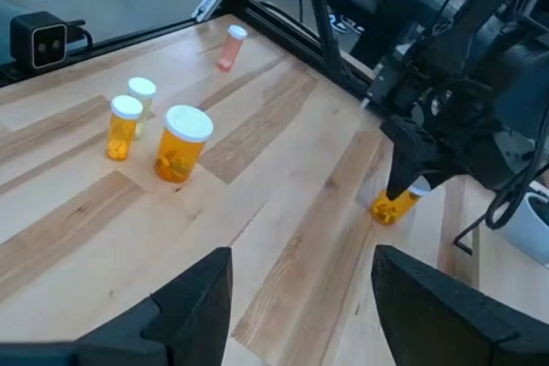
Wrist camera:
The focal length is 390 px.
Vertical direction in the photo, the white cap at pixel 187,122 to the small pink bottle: up.
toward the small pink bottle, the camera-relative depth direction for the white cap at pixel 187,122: farther
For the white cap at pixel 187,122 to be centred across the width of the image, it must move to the right.
